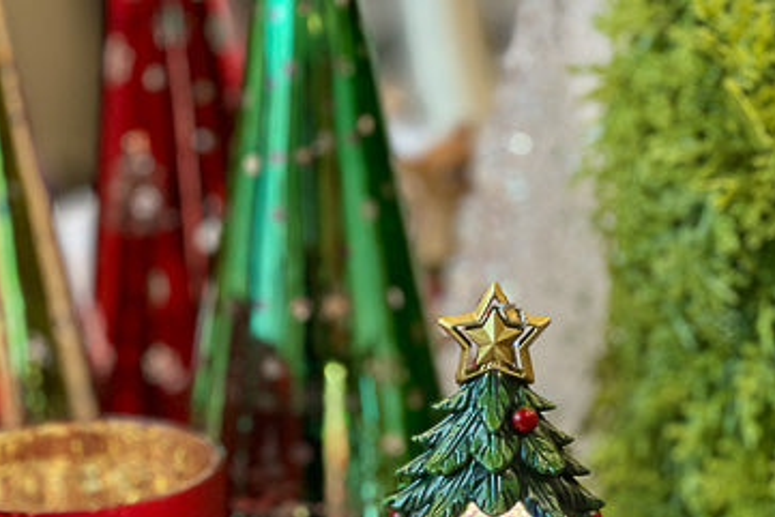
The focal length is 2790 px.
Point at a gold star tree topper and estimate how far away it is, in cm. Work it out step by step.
Location: (494, 337)
Opposite edges: (439, 325), (533, 342)
Span in pixels = √((533 - 439)² + (342 - 325)²) = 96 px
Physical span ≈ 2.9 cm
Depth = focal length × physical span / span in pixels = 2790 × 2.9 / 96 = 84.3 cm
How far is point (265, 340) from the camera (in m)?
1.044
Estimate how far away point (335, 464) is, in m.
1.044
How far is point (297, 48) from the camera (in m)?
1.029
